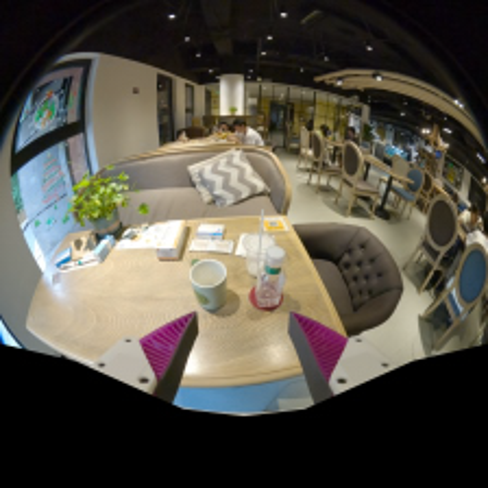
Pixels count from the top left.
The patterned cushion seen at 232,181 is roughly 36 cm across.
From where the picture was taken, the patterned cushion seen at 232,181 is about 131 cm away.
